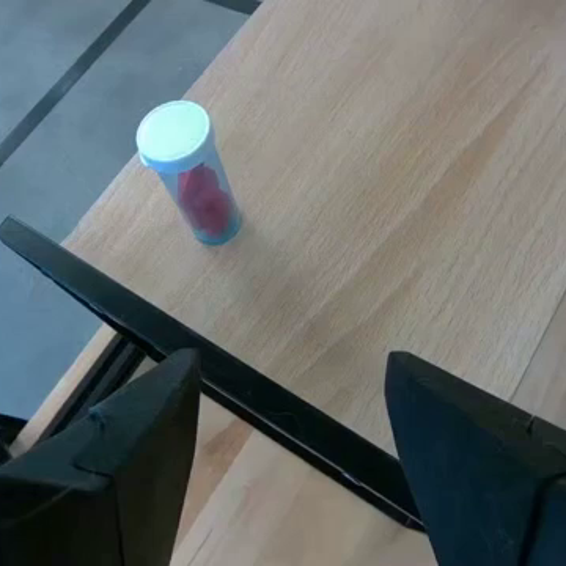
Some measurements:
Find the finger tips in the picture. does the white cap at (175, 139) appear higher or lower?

higher

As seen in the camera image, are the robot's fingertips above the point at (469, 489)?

yes

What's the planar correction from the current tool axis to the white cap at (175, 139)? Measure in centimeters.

left: 3.7 / up: 4.4

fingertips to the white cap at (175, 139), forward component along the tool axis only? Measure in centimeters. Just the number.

7.9

